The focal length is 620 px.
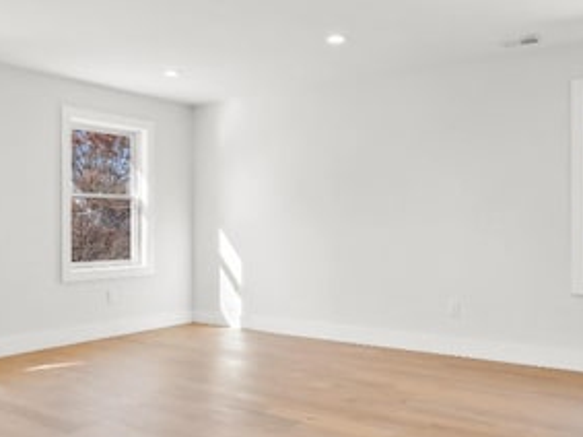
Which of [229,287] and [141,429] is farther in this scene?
[229,287]

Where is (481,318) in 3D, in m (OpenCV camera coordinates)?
(1.56, 0.82, 5.02)

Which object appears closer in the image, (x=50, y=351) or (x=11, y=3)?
(x=11, y=3)

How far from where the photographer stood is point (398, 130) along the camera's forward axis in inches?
217

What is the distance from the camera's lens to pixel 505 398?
384 cm

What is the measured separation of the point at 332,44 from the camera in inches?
187

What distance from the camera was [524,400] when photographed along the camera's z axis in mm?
3788

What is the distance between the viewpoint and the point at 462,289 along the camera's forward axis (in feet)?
16.8

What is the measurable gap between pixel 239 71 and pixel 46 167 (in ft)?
6.33

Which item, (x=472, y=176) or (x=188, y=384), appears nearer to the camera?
(x=188, y=384)

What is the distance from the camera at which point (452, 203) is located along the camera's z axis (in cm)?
519

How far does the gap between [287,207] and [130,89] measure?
1935 millimetres

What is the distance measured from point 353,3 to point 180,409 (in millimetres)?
2687

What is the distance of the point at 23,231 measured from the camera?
5.39m

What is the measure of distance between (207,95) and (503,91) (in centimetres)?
300

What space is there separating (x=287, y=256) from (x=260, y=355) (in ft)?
4.33

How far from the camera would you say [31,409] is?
3704 mm

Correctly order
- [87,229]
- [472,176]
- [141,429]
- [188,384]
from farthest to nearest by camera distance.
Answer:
1. [87,229]
2. [472,176]
3. [188,384]
4. [141,429]

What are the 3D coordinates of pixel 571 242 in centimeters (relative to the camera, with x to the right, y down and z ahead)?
(212, 18, 461)

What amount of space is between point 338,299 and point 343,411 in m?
2.25

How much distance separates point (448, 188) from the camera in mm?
5221

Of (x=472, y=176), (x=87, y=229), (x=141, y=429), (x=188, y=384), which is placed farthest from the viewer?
(x=87, y=229)

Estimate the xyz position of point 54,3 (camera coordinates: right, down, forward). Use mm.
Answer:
(-1435, -1304, 3854)
